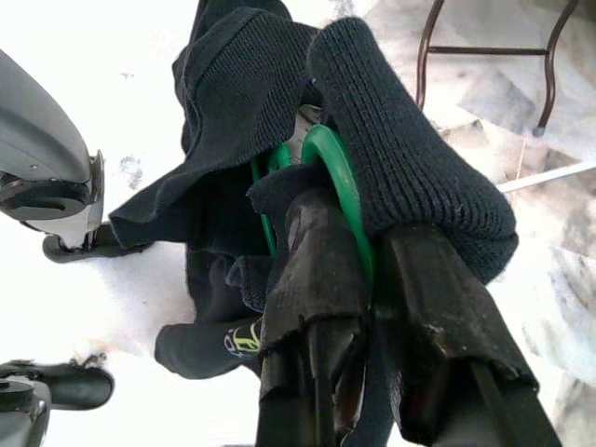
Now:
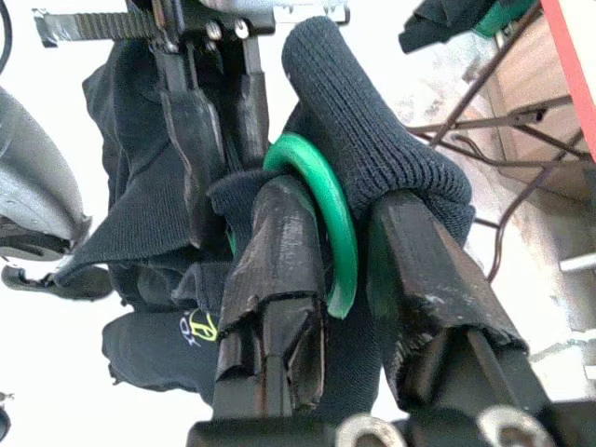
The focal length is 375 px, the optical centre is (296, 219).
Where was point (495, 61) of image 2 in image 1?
out of view
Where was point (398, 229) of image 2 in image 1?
moved
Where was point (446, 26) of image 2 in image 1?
out of view
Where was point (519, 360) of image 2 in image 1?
on the gripper
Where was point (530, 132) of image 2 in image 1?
out of view
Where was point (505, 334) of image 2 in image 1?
on the gripper
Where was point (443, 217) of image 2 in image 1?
on the gripper
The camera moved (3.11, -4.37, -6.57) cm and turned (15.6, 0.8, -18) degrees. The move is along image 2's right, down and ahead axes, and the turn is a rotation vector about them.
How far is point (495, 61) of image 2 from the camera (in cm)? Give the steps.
Match in image 1: out of view, so can't triangulate
Estimated depth ≈ 82.2 cm
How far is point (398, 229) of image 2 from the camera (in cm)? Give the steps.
Match in image 1: it moved, so can't triangulate
Estimated depth ≈ 6.5 cm
